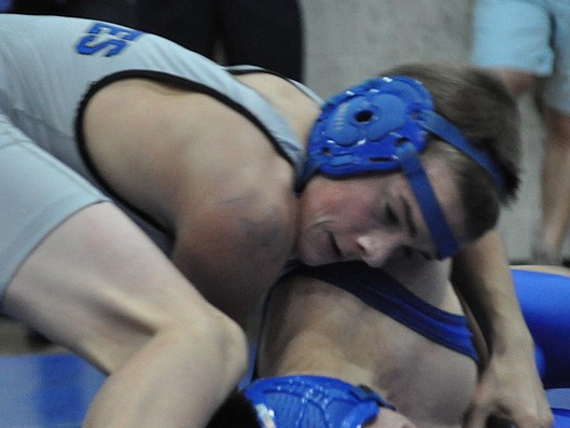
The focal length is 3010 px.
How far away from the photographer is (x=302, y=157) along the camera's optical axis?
4.26 metres

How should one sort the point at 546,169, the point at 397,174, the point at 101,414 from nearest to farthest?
the point at 101,414, the point at 397,174, the point at 546,169

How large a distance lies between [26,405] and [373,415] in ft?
12.7

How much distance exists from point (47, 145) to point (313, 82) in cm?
792

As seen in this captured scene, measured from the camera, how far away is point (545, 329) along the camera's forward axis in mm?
5255

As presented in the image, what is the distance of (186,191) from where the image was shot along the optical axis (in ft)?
12.6

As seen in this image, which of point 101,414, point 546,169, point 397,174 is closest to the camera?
point 101,414

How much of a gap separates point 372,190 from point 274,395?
14.4 inches

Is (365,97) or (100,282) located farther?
(365,97)

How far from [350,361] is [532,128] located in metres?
7.65

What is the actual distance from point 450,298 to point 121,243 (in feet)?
3.49

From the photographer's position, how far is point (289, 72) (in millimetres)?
10563

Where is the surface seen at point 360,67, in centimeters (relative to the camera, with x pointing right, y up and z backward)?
(30, 59, -1203)

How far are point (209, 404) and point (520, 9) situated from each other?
7270mm

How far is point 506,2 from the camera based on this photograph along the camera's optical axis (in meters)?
10.6

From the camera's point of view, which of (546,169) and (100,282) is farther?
(546,169)

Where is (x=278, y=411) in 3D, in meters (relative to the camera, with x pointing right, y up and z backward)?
(-0.01, -0.25, -3.80)

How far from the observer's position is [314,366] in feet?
13.9

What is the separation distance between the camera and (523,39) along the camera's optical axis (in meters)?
10.5

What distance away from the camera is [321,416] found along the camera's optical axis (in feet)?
12.3

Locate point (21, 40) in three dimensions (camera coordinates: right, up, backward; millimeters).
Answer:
(-378, 248, -4296)

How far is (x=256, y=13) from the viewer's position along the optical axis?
1056 centimetres
